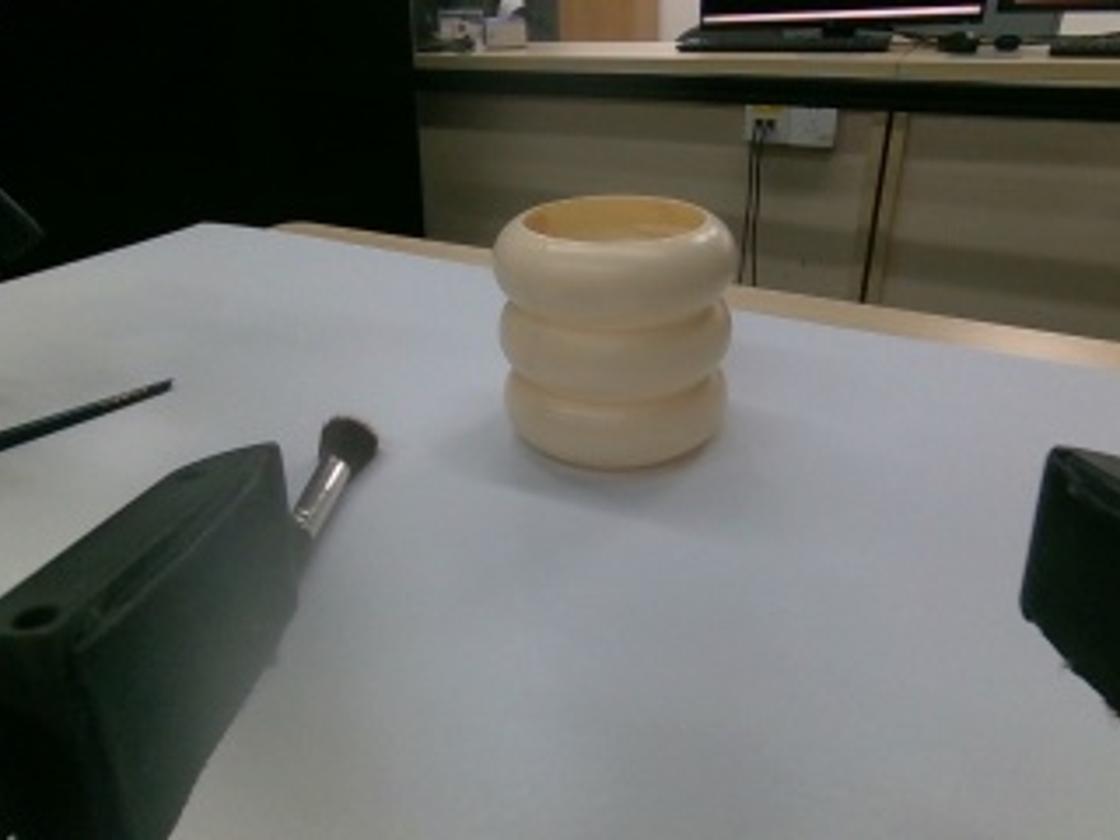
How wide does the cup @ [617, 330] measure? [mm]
About 96 millimetres.
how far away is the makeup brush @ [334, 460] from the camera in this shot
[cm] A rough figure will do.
About 32 centimetres.
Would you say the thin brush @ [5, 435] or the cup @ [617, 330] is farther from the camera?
The thin brush.
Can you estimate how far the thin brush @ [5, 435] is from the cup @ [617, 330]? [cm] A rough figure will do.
About 31 centimetres.
